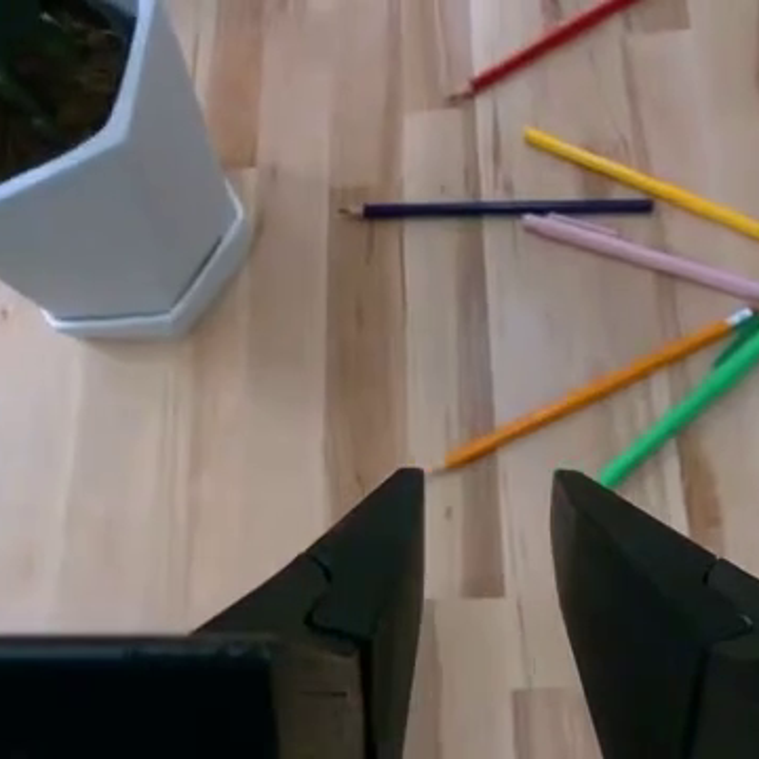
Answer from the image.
Could you tell me how far to the left or right the pale pink pen near 593,239 is from the fingers in inches?
Right: 2.9 inches

which way to nudge the arm for the yellow pencil near 665,190, left or right
Right

Figure out the distance from the fingertips to the dark pencil near 458,209. I need it in inches.
11.8 inches

